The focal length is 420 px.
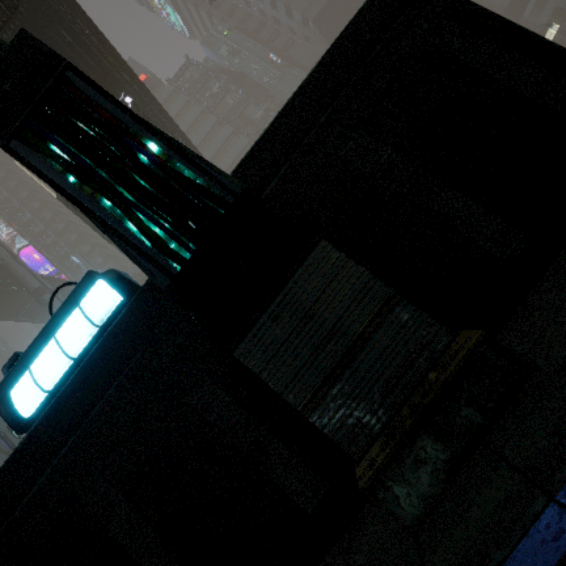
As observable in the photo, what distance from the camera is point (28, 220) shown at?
6652cm

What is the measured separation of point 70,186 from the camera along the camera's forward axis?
241 centimetres

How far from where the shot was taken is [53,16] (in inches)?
630

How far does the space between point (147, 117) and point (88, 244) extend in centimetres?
4735

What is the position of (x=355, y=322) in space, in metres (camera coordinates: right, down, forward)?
(0.30, 0.17, 1.76)

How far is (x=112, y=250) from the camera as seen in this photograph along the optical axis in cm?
6726

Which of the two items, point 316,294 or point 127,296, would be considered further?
point 127,296

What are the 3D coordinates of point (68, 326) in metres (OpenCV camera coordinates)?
(-1.53, 0.31, 2.98)

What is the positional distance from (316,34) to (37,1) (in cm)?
5397

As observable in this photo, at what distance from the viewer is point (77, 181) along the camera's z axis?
2.68 m

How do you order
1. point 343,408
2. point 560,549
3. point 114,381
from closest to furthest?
1. point 560,549
2. point 343,408
3. point 114,381

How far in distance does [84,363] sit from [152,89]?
70.1 metres

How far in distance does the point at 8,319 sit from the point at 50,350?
46.4m

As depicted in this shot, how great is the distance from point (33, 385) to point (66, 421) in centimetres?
34

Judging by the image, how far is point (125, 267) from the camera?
63.3 metres

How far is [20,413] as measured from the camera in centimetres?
291

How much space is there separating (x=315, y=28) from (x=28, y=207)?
5156 cm

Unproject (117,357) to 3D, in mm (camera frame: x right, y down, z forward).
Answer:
(-1151, 515, 2906)

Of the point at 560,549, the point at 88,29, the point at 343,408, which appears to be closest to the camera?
the point at 560,549

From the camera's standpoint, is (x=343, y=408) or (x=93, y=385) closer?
(x=343, y=408)

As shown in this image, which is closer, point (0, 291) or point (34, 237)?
point (0, 291)

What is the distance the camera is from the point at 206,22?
72.3 meters

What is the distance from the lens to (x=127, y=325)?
2928 mm
